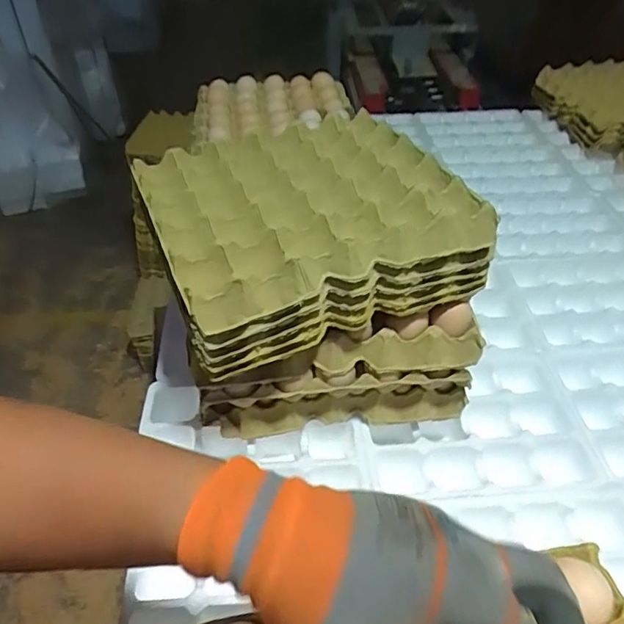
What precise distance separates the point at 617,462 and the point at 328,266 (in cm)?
38.2

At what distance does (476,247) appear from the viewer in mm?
496

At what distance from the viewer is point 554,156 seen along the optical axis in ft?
3.442

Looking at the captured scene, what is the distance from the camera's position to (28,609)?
1.228m

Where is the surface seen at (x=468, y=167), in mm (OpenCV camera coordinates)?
(290, -268, 1010)

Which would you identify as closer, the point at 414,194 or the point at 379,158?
the point at 414,194

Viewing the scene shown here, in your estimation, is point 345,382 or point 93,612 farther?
point 93,612

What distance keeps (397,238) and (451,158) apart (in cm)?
62.7

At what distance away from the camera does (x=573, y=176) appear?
99.9 cm

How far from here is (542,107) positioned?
1158 mm

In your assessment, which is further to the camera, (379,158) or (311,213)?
(379,158)

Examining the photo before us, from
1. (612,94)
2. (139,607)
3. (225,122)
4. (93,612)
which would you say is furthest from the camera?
(93,612)

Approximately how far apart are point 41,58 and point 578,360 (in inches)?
96.45

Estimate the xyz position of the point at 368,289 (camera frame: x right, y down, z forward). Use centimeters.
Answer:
(5.0, -2.0, 47.6)

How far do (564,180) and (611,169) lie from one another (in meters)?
0.110

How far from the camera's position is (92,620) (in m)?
1.215

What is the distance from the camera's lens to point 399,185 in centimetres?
53.1

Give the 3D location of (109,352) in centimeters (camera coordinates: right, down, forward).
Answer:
(-66.4, 13.3, 177.8)

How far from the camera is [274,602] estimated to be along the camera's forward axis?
0.664ft

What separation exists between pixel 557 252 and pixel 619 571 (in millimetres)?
484

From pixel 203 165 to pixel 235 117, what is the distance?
30.3cm

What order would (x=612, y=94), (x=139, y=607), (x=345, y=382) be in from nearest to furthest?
1. (x=139, y=607)
2. (x=345, y=382)
3. (x=612, y=94)

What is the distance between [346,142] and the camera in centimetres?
58.8
